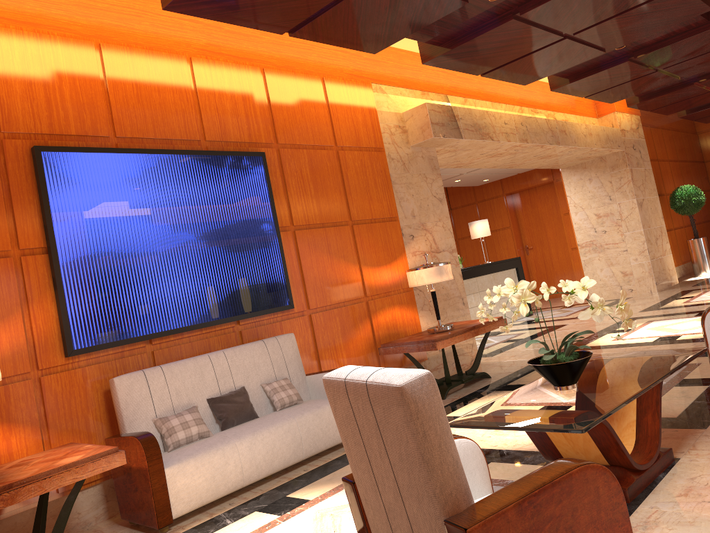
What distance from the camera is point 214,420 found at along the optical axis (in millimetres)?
4447

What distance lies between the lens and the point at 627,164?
1163 cm

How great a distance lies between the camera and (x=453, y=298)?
7459 mm

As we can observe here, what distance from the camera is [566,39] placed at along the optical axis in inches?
250

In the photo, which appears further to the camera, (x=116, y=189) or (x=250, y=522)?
(x=116, y=189)

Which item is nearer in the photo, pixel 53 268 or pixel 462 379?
pixel 53 268

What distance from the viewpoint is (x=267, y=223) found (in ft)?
18.1

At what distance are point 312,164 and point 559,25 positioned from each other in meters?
2.73

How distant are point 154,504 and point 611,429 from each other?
2.58 meters

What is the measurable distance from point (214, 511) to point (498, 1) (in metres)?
4.55

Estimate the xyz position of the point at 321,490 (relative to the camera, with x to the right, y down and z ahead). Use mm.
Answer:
(-213, 1571, 3888)

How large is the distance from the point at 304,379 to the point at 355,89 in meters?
3.33

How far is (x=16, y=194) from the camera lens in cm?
410

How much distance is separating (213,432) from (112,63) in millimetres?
2908

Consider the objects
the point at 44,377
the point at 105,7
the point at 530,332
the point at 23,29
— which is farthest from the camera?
the point at 530,332

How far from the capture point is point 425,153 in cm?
761

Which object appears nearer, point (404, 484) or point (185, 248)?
point (404, 484)

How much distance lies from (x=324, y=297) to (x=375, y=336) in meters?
0.78

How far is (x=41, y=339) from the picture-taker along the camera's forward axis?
13.3 feet

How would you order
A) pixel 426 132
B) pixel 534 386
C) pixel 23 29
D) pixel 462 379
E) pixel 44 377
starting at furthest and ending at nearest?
pixel 426 132 > pixel 462 379 > pixel 23 29 > pixel 44 377 > pixel 534 386

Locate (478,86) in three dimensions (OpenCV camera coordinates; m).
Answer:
(1.78, -2.23, 8.84)

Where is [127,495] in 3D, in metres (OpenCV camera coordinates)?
(-1.43, 1.59, 3.86)

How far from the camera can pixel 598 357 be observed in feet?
12.6
